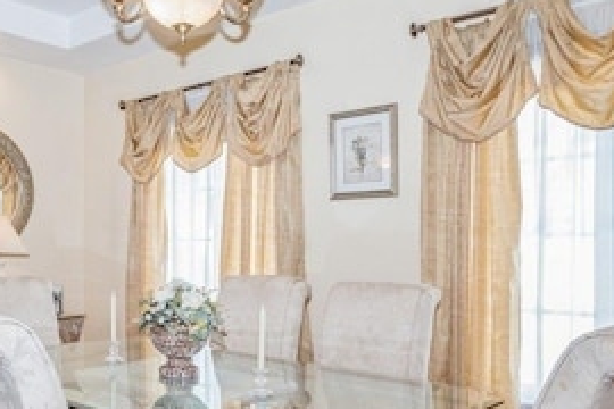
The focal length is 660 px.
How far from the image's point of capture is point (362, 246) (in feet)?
11.6

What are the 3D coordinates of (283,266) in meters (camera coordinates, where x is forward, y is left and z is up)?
(3.69, 0.15, -0.35)

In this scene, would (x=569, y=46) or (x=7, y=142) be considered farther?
(x=7, y=142)

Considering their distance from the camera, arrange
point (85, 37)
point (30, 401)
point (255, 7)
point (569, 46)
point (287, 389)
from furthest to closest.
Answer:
point (85, 37)
point (255, 7)
point (569, 46)
point (287, 389)
point (30, 401)

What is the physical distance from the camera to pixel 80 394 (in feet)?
6.59

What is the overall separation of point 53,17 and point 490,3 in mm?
2659

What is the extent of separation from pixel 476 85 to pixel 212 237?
70.1 inches

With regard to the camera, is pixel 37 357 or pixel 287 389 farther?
pixel 287 389

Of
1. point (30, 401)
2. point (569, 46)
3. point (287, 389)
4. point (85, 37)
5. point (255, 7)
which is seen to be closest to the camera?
point (30, 401)

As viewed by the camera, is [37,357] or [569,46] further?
[569,46]

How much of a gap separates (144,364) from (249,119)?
5.82 feet

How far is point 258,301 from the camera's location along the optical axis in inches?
122

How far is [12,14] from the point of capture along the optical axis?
4071mm

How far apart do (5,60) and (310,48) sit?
7.29 ft

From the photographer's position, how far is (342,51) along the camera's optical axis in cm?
370

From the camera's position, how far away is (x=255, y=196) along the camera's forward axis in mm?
3898

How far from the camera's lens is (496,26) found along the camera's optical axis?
3180 millimetres

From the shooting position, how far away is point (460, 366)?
310 centimetres

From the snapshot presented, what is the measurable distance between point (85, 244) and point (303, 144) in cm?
210

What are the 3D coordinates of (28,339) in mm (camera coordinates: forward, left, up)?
(1239, 563, -271)

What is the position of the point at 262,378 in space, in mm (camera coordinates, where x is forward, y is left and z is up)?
(2272, 159, -610)

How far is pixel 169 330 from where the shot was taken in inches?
88.9

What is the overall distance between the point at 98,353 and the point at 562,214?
2.06 m
